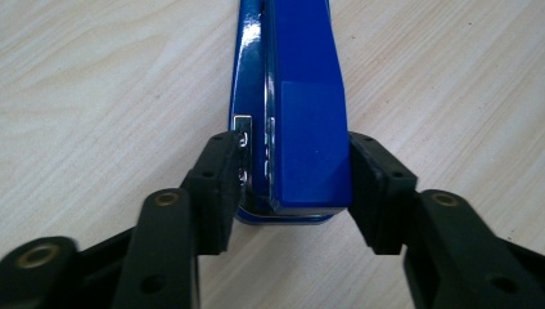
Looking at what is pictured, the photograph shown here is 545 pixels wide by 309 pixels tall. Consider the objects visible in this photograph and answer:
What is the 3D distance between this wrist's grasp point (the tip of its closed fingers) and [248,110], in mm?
38

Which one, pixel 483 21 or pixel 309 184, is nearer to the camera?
pixel 309 184

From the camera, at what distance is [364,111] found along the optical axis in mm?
155

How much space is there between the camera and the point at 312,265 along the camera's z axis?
0.137 metres

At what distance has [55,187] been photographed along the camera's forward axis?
0.129 metres

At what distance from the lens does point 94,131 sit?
5.36 inches

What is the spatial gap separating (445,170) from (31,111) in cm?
21.6

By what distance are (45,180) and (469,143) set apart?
0.223 metres

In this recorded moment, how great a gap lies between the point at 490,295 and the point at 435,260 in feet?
0.046

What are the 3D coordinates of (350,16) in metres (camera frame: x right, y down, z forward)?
(0.046, -0.083, 0.166)

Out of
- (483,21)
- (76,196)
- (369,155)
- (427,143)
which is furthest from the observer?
(483,21)

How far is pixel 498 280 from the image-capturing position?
0.168ft

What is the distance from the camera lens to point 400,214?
0.078 meters

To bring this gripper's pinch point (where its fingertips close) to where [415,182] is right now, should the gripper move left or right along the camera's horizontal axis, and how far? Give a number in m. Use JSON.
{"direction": "right", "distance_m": 0.029}

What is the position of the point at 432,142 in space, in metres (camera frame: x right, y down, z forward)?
(0.090, -0.007, 0.157)

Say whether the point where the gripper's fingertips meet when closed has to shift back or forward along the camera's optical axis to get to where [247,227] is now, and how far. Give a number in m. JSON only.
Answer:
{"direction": "forward", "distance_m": 0.025}

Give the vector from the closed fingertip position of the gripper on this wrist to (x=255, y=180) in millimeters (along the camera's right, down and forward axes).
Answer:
(-17, 9, 5)

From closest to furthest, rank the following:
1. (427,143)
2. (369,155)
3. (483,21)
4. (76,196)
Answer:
1. (369,155)
2. (76,196)
3. (427,143)
4. (483,21)

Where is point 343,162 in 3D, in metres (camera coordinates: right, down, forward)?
(0.024, 0.003, 0.092)

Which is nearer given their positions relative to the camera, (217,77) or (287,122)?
(287,122)

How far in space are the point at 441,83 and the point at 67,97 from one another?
205 millimetres

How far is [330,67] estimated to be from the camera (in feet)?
0.329

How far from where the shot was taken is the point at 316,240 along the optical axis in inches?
5.49

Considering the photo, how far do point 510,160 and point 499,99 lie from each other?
3.7 cm

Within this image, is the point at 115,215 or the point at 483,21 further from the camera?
the point at 483,21

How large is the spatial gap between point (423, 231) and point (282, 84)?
61mm

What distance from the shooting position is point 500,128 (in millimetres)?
164
